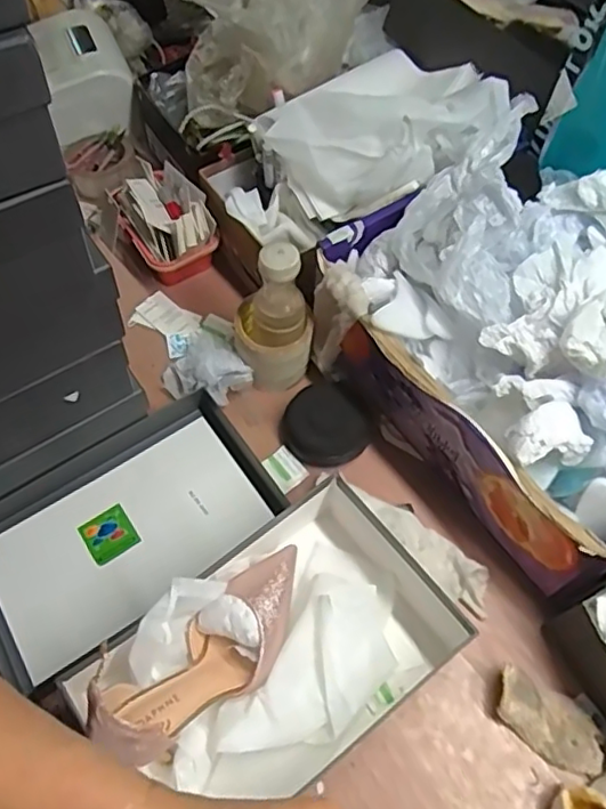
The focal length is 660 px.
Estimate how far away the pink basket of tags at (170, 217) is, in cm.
85.6
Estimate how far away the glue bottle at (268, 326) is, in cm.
70.4
